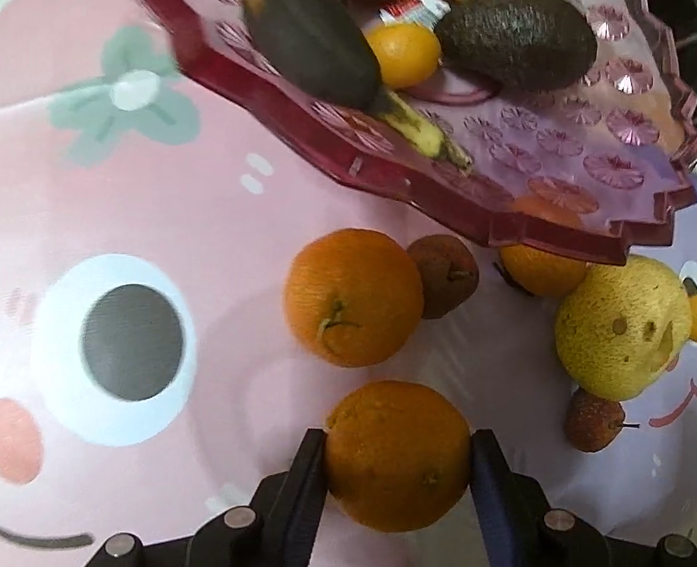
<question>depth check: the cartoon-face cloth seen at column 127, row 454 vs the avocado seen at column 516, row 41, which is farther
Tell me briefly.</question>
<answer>The avocado, I'd say.</answer>
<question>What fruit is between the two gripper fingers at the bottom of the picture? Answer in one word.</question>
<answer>Orange</answer>
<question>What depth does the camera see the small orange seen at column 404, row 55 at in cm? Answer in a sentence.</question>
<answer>Its depth is about 14.7 centimeters.</answer>
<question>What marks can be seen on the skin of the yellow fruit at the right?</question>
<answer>Brown spots</answer>
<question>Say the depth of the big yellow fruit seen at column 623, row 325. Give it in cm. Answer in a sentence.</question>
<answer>The big yellow fruit seen at column 623, row 325 sits about 13.2 centimeters away.</answer>
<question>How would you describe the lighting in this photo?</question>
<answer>Dim and uneven</answer>
